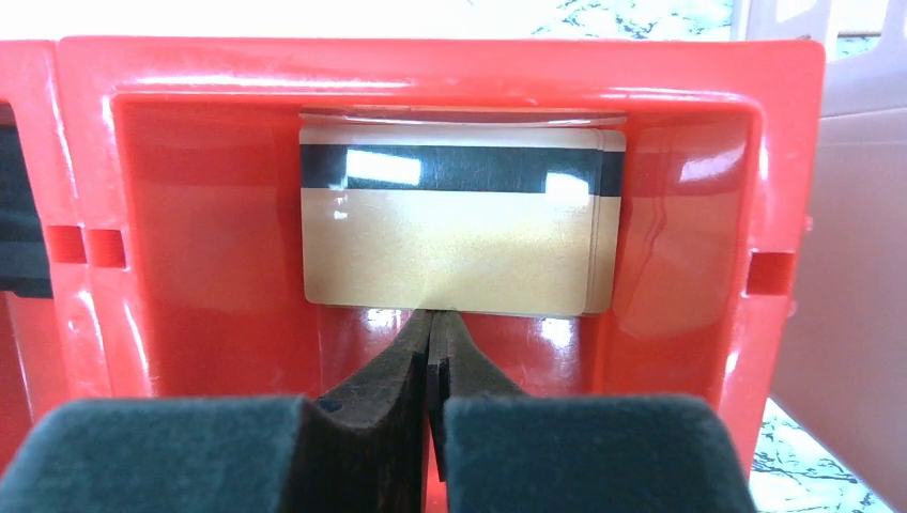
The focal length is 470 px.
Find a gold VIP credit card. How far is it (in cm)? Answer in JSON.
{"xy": [461, 214], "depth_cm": 12.8}
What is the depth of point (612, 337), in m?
0.14
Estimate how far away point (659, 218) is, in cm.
10.2
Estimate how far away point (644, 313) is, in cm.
11.1
